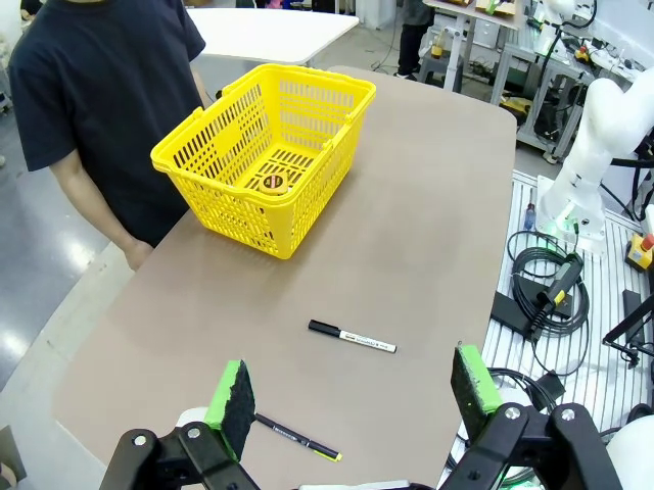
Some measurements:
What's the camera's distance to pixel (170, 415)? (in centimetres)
Roughly 47 cm.
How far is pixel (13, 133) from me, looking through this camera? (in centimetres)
Roughly 260 cm.
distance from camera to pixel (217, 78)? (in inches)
Roughly 103 in.
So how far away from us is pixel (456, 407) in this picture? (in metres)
Roughly 0.48 m.
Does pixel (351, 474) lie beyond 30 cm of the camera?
Yes.
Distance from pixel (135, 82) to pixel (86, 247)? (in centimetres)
Roughly 155 cm.
